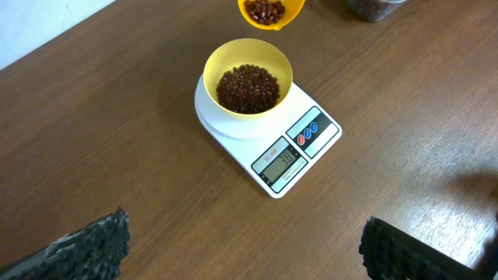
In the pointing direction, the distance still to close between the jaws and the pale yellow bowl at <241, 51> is 32 centimeters.
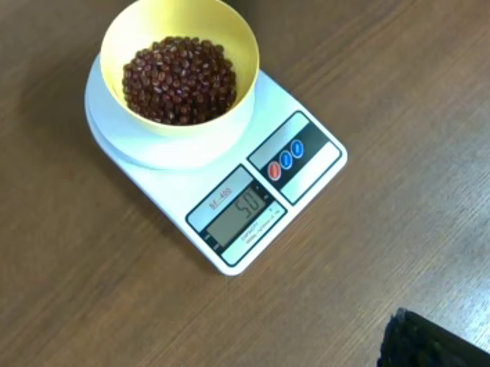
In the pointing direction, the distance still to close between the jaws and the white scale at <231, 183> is 26 centimeters.
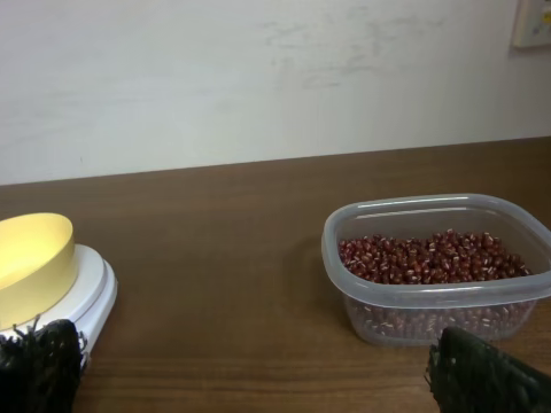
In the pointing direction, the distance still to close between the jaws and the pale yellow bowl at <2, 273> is 22 centimeters.
